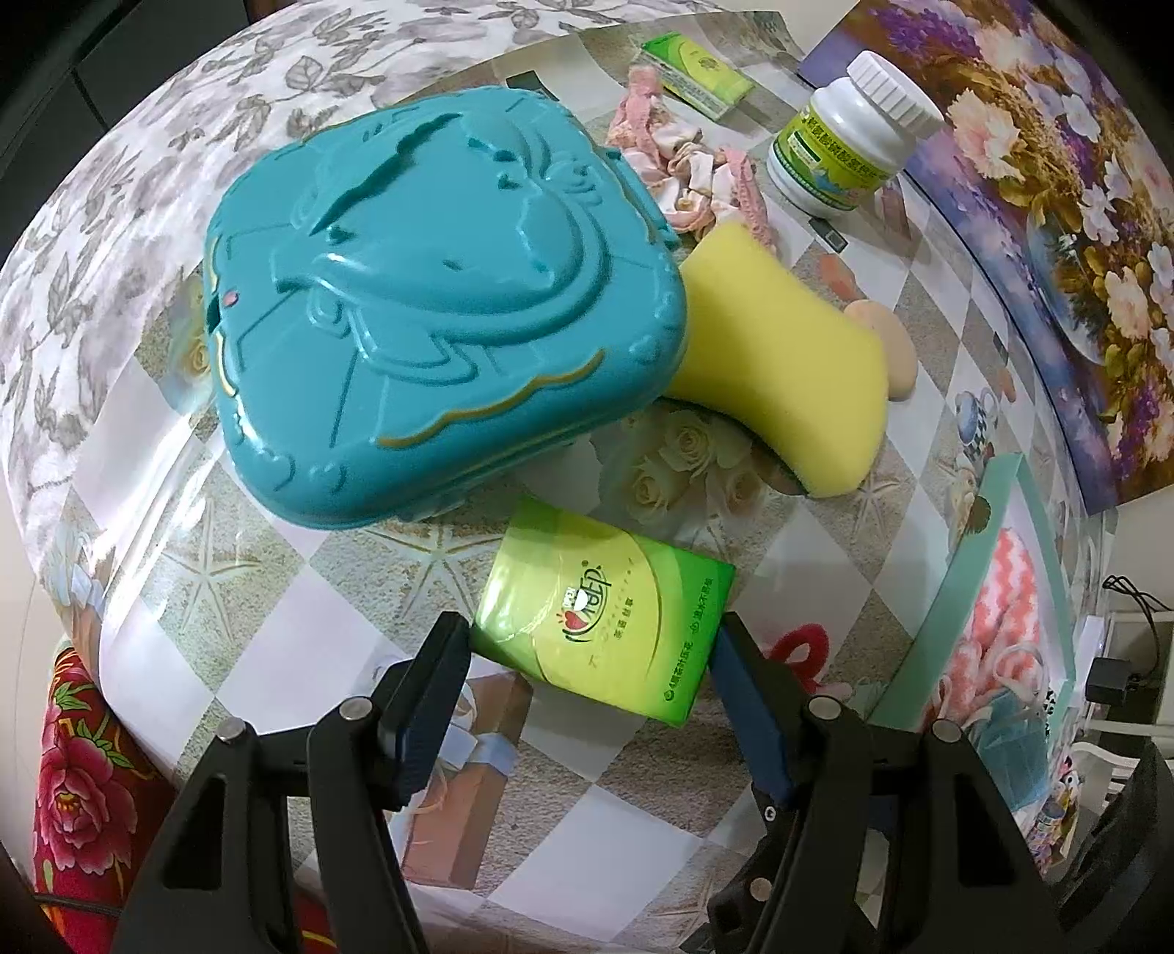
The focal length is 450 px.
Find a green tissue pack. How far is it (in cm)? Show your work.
Position in the image: (606, 617)
Opposite edges: (490, 575), (712, 649)
Apparent size = √((712 − 490)² + (649 − 575)²) = 234 px
True size ≈ 5.6 cm
Distance = focal length × true size / apparent size = 450 × 5.6 / 234 = 10.8 cm
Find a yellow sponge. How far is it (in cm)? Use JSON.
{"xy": [789, 367], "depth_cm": 13.5}
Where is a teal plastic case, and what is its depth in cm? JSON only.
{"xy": [439, 293], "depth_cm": 5.3}
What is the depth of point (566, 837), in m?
0.13
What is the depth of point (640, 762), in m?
0.14
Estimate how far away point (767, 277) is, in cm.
13.6
